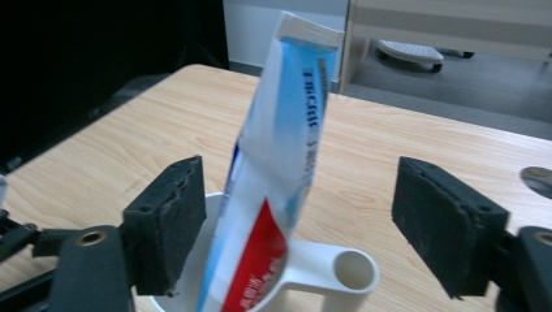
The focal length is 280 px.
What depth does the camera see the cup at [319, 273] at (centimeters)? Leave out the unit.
13.1

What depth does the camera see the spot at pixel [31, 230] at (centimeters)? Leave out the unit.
21.5

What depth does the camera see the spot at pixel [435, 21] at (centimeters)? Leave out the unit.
118.8

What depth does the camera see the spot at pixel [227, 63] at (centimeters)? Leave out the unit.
163.5

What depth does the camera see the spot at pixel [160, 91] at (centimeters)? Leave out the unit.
46.2

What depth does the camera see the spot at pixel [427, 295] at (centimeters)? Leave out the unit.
21.6

